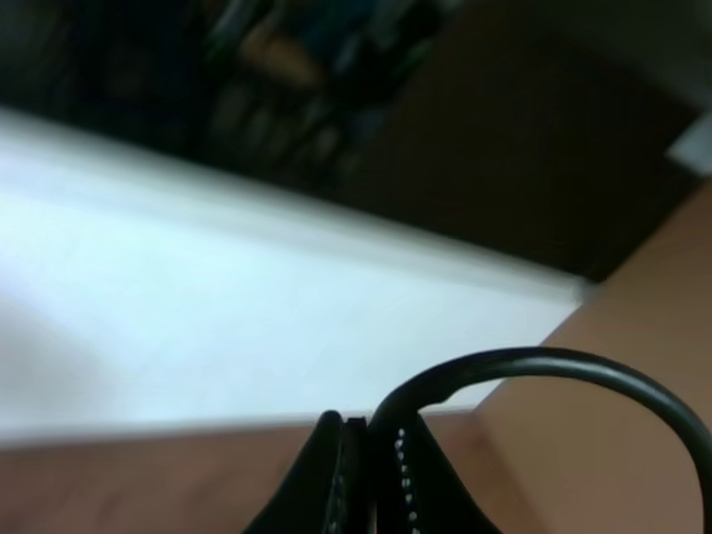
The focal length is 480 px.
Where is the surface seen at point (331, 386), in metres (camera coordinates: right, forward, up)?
(-0.039, 0.786, -0.194)

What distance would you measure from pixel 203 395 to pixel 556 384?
705mm

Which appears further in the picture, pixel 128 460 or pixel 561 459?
pixel 561 459

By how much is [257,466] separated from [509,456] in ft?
1.951

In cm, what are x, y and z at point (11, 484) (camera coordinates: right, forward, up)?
(-37.8, 53.7, -23.8)

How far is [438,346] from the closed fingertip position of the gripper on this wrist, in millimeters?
771

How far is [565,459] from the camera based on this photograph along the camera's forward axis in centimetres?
94.7

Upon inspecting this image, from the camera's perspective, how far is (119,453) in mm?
624

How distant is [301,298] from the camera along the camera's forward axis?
0.612m

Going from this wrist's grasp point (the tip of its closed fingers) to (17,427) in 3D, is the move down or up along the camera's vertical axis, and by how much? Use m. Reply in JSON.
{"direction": "down", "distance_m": 0.152}

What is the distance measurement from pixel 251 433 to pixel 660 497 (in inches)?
27.98

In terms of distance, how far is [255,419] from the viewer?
2.500 feet

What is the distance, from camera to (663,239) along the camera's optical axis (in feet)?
2.792

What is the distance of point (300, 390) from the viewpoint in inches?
29.84

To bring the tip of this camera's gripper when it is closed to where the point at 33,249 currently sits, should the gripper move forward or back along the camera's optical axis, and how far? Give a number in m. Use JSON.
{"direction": "forward", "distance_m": 0.333}

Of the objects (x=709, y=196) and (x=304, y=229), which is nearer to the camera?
(x=304, y=229)

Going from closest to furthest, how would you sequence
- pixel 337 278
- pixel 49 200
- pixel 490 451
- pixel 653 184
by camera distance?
pixel 49 200
pixel 337 278
pixel 653 184
pixel 490 451

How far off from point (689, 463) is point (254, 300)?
772 millimetres

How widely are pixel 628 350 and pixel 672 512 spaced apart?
0.279 metres

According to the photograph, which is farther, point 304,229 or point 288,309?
point 288,309

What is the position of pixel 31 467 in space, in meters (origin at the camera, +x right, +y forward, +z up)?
(-0.371, 0.560, -0.230)

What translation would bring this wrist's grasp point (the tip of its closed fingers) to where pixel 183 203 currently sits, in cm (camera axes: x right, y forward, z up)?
(-16.5, 36.4, 9.3)

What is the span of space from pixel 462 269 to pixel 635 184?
1.563ft

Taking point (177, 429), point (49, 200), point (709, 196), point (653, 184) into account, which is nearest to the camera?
point (49, 200)

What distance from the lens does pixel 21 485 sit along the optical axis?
21.31 inches

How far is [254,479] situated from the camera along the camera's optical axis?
697mm

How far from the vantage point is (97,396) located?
583mm
